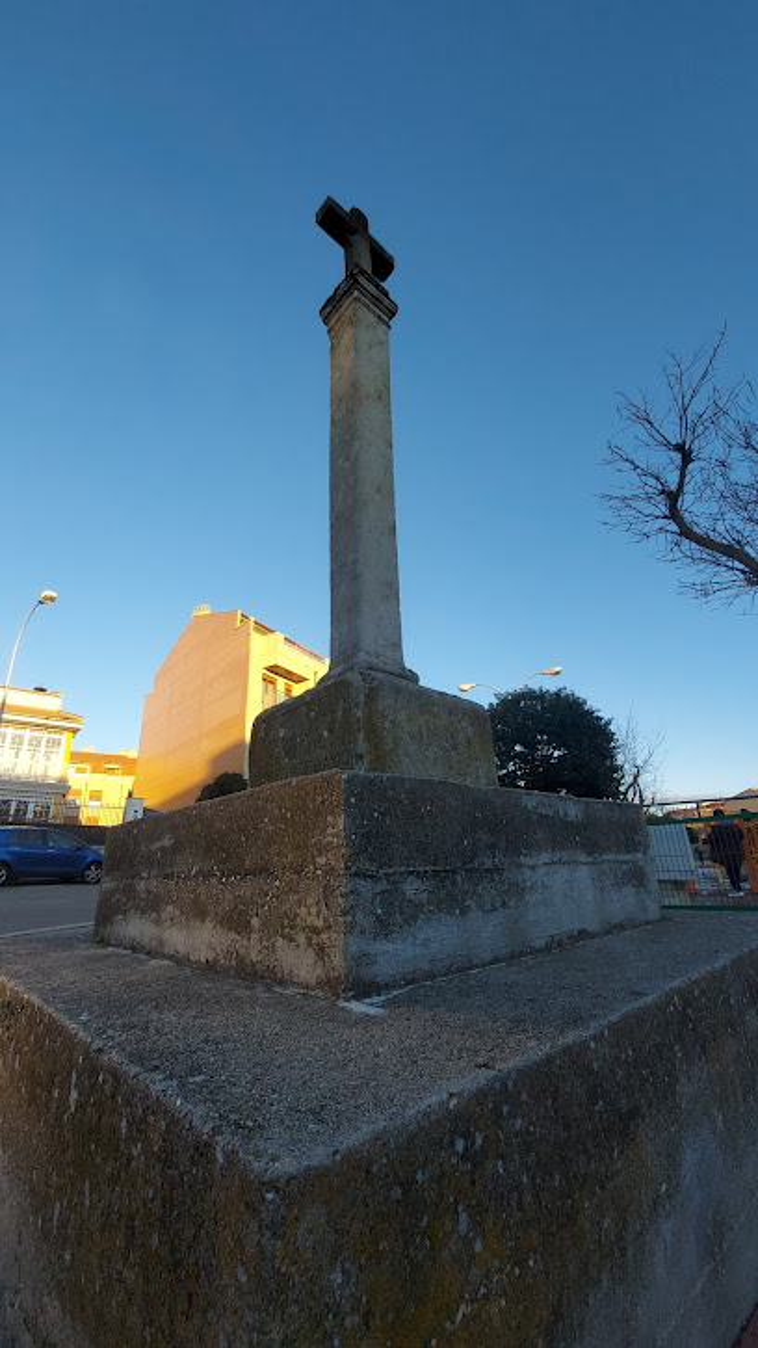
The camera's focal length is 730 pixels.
Say which is nearer to the lens: the surface at column 417, row 869 or the column shaft.
surface at column 417, row 869
Camera-to-surface at column 443, row 921 range? Measure in meters. Just the number.
2.85
Work out how far the surface at column 365, row 694 is from the camera's viewpoint. Measure in meters. Just the number.
3.49
Guess how far the surface at column 389, row 911 is from the lens. Measure in meters. Just the number.
2.68
how far is it the surface at column 417, row 869 to the column shaft seen at column 363, row 480
Measure in meters. Just the number.
2.35
